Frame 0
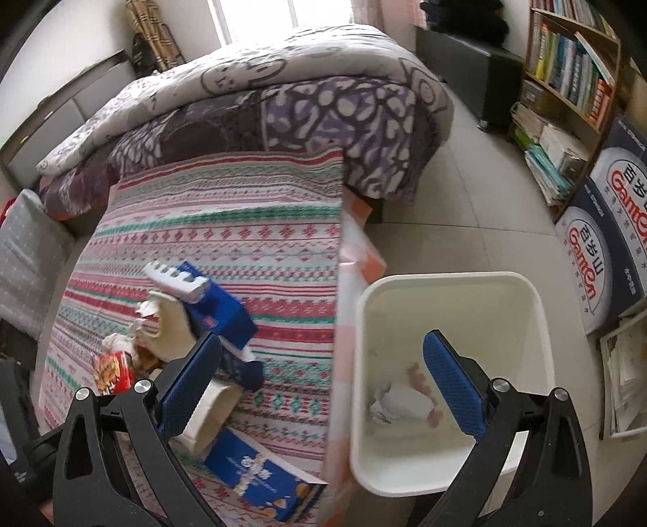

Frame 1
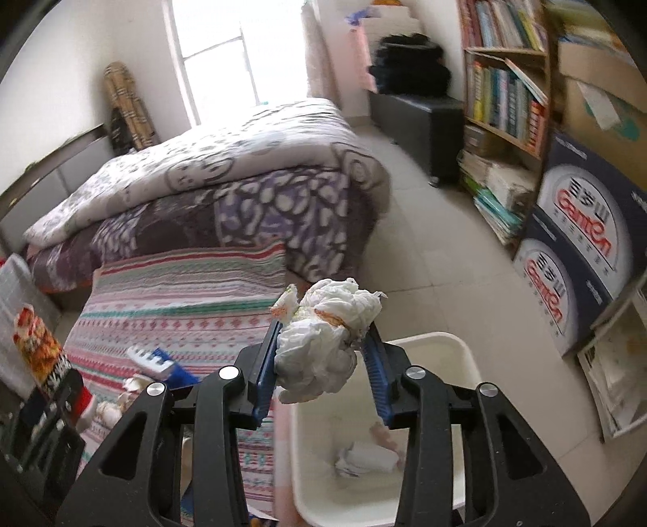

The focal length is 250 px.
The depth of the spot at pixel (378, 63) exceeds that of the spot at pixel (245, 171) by 28 inches.
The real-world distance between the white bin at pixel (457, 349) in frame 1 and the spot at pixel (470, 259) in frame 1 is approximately 22 inches.
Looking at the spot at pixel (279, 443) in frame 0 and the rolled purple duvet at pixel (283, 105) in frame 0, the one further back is the rolled purple duvet at pixel (283, 105) in frame 0.
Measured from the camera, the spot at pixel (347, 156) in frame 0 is 15 inches away.
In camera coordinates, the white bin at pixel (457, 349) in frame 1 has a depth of 11 inches.
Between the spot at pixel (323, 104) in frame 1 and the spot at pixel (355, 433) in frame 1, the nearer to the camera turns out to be the spot at pixel (355, 433) in frame 1.
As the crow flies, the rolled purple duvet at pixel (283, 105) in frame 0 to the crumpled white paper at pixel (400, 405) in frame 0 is 22 inches.
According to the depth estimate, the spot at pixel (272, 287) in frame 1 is 17 inches from the camera.
